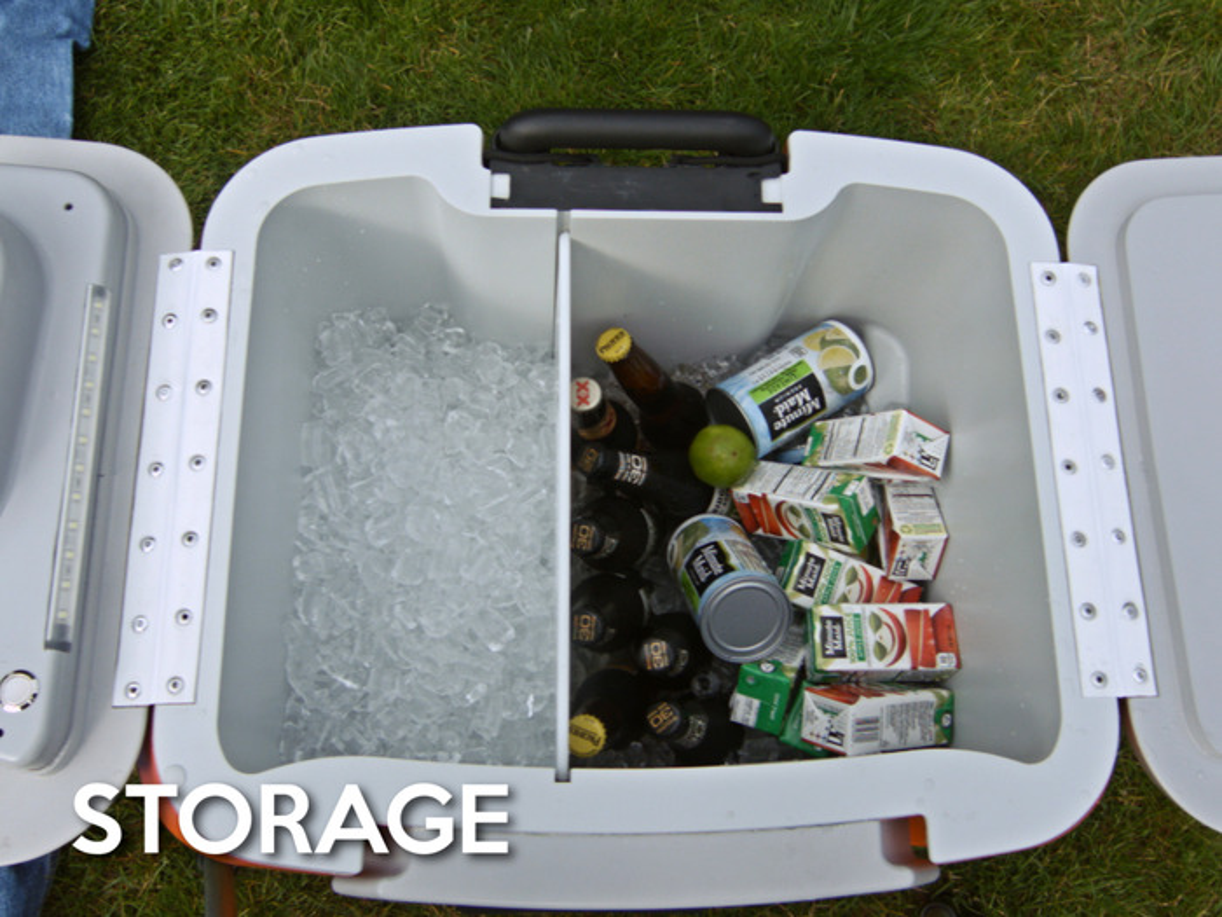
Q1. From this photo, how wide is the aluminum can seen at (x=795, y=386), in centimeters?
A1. 5.4 centimeters.

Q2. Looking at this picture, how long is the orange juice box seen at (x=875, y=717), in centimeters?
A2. 9.4 centimeters.

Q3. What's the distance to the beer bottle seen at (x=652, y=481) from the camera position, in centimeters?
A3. 88.8 centimeters.

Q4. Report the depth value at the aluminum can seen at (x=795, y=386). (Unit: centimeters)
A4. 89.4 centimeters.

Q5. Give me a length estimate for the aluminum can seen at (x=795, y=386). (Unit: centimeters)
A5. 11.5 centimeters.

